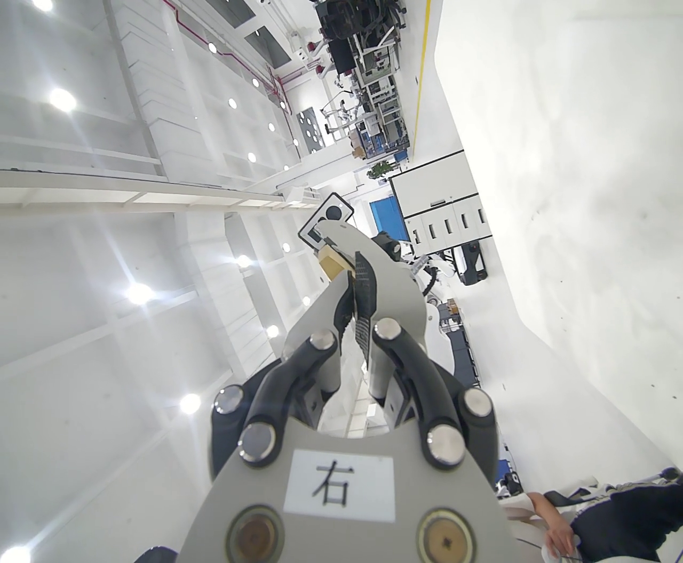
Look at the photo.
Between the spot at x=120, y=83 and the spot at x=355, y=282, the one lying at greater depth is the spot at x=120, y=83.
From the camera's viewpoint, the closer of the spot at x=396, y=335 and the spot at x=153, y=331 is the spot at x=396, y=335.
The spot at x=257, y=209 lies at a distance from the spot at x=237, y=366 of about 2.72m.
The camera sees the spot at x=127, y=29 at a depth of 2.84m.
The z-distance from the camera to the spot at x=257, y=209 is 4.68m.
The z-distance from the camera to the spot at x=237, y=366 is 3.48m.
